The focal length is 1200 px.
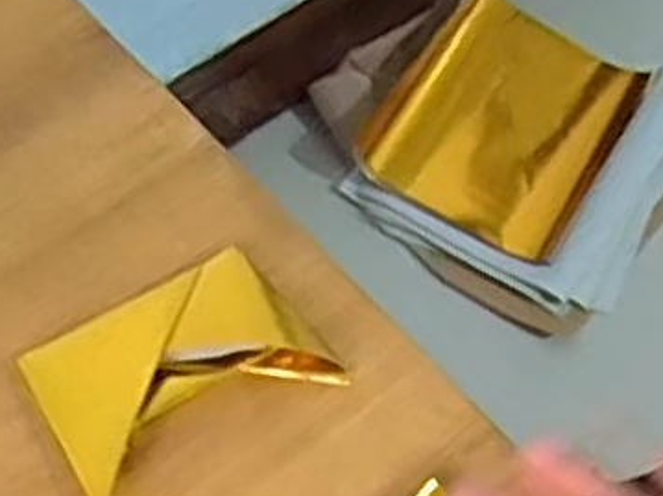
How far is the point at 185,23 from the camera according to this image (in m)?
1.036

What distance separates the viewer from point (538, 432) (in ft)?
3.236

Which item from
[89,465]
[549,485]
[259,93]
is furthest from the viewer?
[259,93]

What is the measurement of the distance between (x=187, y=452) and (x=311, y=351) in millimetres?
60

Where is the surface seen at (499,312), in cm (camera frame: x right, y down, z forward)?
(14.2, 5.5, 100.6)

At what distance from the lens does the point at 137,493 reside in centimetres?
43.5

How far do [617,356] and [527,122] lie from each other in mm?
233

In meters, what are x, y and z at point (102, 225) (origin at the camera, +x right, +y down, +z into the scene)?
(-0.093, -0.009, 0.509)

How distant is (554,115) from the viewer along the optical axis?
42.37 inches

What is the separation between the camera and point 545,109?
3.537 feet

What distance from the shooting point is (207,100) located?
106.8 centimetres

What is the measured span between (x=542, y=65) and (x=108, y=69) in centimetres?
62.7

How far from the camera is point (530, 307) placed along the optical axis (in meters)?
0.997

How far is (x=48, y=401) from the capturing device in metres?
0.454

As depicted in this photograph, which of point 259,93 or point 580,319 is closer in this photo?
point 580,319

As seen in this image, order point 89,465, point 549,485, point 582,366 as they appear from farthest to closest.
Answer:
point 582,366 → point 89,465 → point 549,485

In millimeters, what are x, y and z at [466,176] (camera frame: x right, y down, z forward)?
(119, -63, 1046)

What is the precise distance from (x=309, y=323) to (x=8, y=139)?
165mm

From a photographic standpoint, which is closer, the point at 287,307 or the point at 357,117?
the point at 287,307

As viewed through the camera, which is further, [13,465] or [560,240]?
[560,240]

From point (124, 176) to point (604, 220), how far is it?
0.590 metres

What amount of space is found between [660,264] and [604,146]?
11.9 cm

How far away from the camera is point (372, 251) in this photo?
3.415 ft
